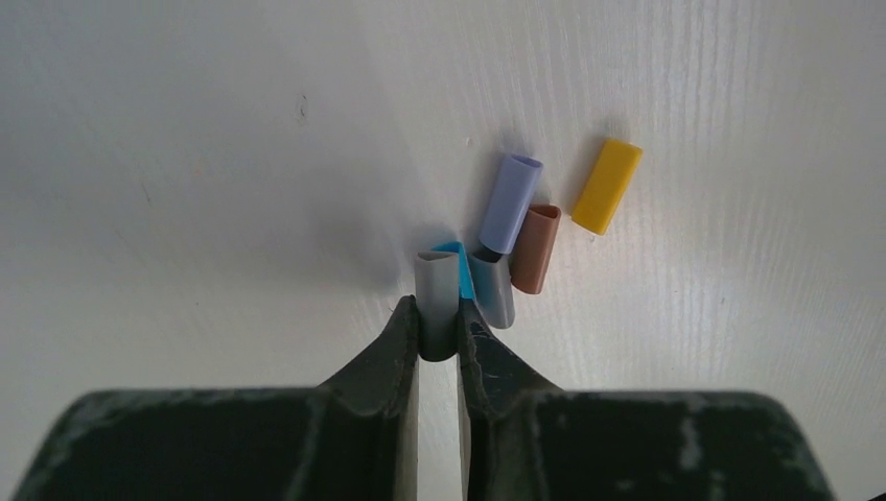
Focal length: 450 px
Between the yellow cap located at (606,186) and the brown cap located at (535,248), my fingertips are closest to the brown cap.
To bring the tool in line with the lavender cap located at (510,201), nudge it right.
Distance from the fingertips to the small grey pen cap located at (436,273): 31 mm.
